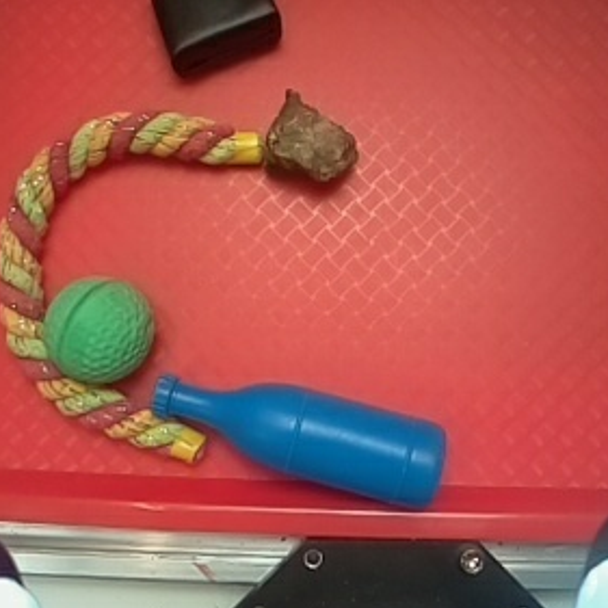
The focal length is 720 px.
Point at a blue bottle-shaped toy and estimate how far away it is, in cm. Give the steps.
Pixel: (316, 438)
Edges: (153, 395), (442, 472)
Apparent size = sqrt((442 - 153)**2 + (472 - 395)**2) = 299 px
True size ~ 11.3 cm
Distance from the camera = focal length * true size / apparent size = 720 * 11.3 / 299 = 27.2 cm
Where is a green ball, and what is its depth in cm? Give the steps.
Pixel: (98, 329)
Edges: (98, 280), (98, 384)
Apparent size = 384 - 280 = 104 px
True size ~ 4.0 cm
Distance from the camera = focal length * true size / apparent size = 720 * 4.0 / 104 = 27.7 cm
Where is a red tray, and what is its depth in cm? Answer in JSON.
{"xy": [559, 351], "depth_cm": 28.8}
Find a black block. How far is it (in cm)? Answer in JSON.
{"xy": [213, 5], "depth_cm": 28.8}
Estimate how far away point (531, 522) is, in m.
0.267
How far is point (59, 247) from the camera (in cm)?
29.7
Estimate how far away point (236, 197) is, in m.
0.297
